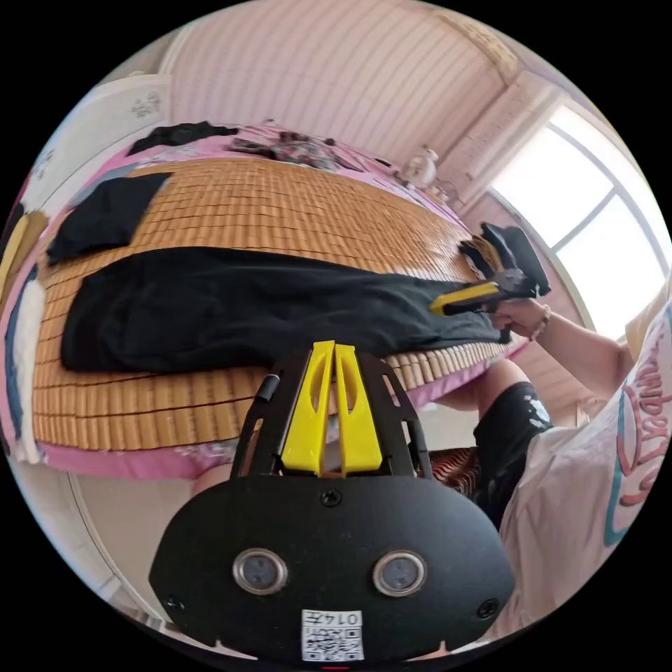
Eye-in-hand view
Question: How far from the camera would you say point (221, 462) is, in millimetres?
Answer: 187 mm.

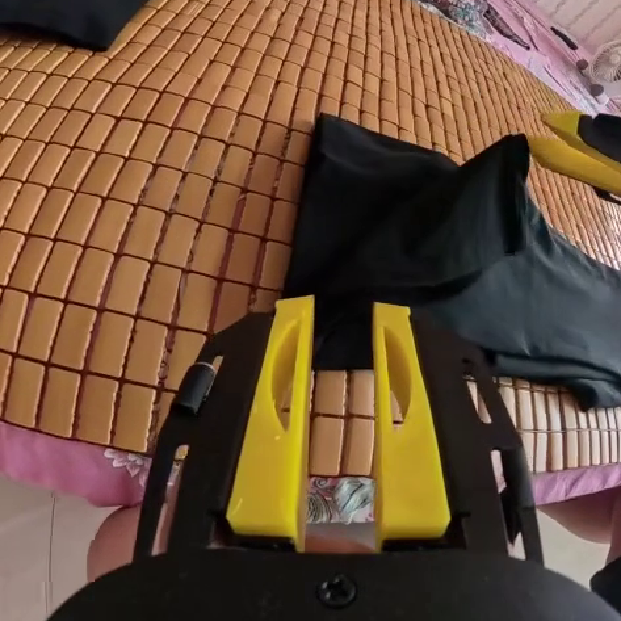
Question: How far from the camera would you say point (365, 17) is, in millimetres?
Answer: 480 mm.

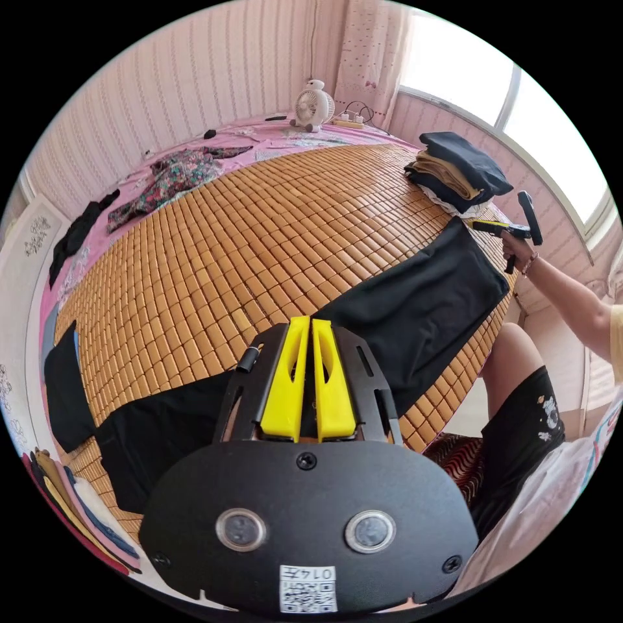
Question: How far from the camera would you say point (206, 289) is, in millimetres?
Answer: 292 mm.

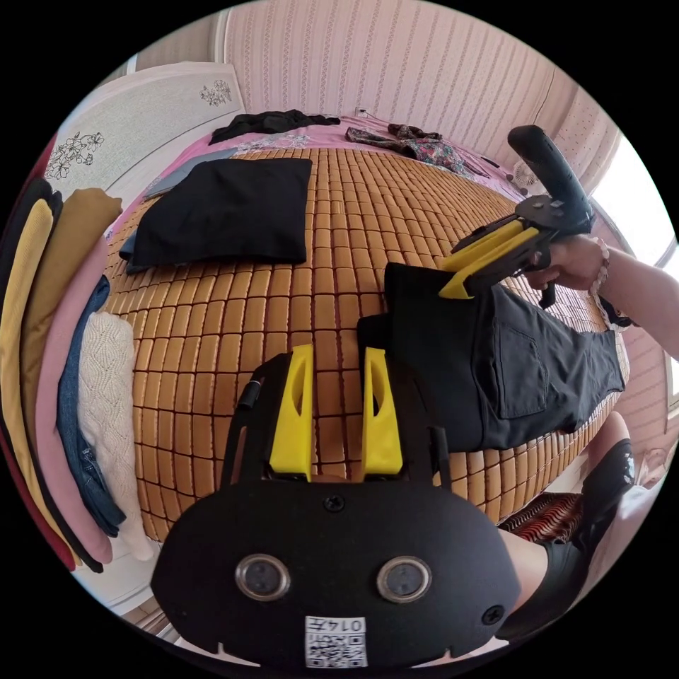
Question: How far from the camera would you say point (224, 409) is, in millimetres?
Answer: 146 mm.

